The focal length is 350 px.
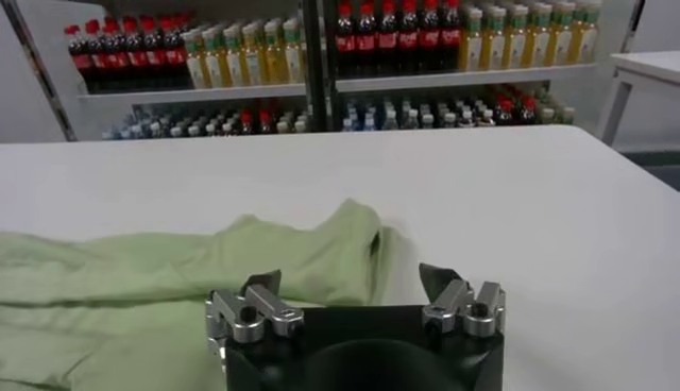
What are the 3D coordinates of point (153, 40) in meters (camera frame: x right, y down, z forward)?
(-0.693, -0.578, 1.273)

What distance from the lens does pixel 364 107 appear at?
149.9 centimetres

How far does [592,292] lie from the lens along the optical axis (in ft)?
0.941

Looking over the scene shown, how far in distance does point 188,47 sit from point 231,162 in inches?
38.76

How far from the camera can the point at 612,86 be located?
42.57 inches

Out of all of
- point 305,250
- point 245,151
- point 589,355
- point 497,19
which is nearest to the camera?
point 589,355

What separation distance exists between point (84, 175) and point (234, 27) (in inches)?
37.94

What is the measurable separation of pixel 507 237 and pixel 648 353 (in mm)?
138

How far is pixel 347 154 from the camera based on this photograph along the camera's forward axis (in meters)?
0.521

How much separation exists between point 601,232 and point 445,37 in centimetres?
105.2

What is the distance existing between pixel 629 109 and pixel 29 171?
249.4cm

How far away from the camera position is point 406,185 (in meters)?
0.443

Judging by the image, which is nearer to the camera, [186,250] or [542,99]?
[186,250]

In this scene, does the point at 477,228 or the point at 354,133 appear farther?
the point at 354,133

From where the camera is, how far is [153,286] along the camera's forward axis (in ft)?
1.023

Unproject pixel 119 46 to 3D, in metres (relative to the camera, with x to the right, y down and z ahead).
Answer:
(-0.824, -0.563, 1.284)

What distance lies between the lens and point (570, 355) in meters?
0.245

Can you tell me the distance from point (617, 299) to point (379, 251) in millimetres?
197

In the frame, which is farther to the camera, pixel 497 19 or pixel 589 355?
pixel 497 19

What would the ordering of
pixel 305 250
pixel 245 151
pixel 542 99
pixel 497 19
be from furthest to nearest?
pixel 542 99 > pixel 497 19 > pixel 245 151 > pixel 305 250

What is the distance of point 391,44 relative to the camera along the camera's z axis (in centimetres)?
123.5

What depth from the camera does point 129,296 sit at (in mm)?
308

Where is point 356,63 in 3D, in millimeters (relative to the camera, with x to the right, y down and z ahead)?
(46, -495, 1278)
